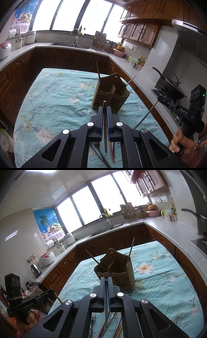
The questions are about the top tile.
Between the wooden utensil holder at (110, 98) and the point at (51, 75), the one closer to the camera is the wooden utensil holder at (110, 98).
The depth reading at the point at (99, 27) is 156.5 centimeters.
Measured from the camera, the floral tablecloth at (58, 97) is 37.5 centimeters away.
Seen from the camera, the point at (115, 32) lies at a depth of 176.6 centimeters.
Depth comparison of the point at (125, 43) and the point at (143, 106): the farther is the point at (125, 43).
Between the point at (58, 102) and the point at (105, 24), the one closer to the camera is the point at (58, 102).
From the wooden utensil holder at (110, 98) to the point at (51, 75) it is 44.6 centimeters.
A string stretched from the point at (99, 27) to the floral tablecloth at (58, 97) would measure 197.6 centimeters.
